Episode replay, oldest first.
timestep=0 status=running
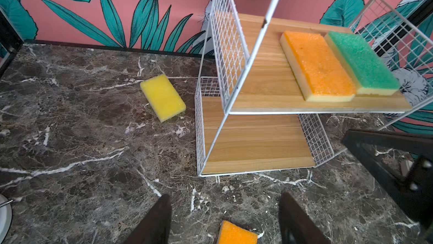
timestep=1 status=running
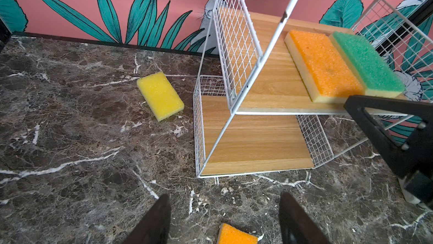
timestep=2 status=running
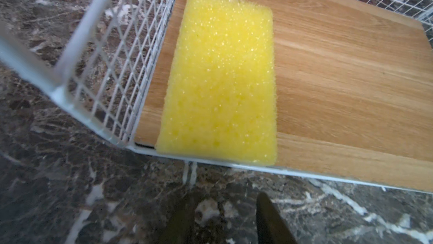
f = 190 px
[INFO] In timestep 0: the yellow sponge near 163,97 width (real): 7.0 centimeters.
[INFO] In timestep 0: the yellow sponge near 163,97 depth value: 46.7 centimeters.
